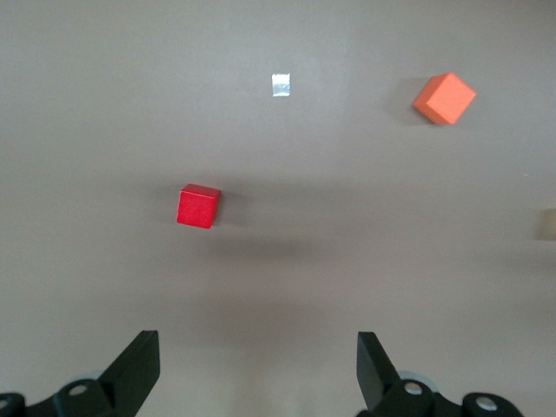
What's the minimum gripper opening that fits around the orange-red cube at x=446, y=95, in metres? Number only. 0.064
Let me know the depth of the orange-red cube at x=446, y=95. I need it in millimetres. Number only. 448
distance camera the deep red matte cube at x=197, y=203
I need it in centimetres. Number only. 47.0
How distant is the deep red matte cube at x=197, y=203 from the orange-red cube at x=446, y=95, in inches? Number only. 14.5
